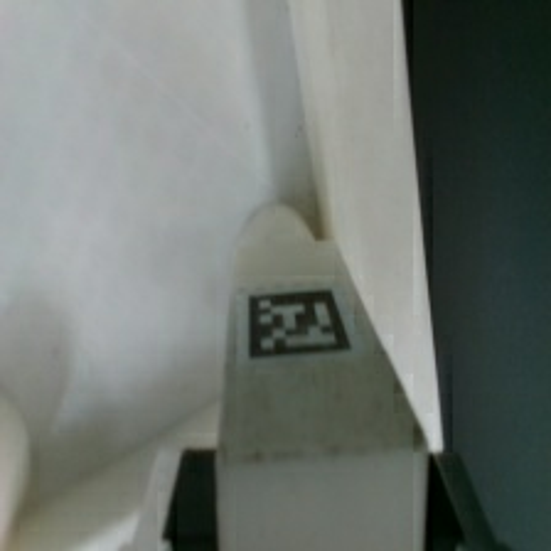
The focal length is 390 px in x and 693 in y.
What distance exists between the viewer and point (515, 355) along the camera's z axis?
166 millimetres

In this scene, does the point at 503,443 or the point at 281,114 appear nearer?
the point at 281,114

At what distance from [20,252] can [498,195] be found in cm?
17.8

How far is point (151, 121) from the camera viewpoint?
13.4 cm

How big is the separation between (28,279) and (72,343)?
1.9 centimetres

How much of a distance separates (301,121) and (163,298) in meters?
0.063

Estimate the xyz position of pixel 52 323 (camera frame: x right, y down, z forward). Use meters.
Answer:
(-0.083, 0.011, 0.143)

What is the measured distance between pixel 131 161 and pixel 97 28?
26 mm

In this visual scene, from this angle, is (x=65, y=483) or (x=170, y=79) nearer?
(x=170, y=79)

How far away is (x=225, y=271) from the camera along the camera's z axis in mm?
146

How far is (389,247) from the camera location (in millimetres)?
121

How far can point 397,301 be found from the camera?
0.409 feet

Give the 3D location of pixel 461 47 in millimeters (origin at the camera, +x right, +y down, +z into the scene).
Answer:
(66, -46, 141)

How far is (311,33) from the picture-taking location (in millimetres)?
109

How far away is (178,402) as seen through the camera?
0.503ft

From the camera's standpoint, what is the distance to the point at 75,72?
129 mm

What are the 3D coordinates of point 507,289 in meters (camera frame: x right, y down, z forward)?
(0.094, 0.004, 0.160)

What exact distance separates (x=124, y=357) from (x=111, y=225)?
0.096ft

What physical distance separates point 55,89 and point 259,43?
0.068 metres

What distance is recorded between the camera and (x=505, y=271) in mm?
159

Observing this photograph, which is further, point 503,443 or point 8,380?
point 503,443
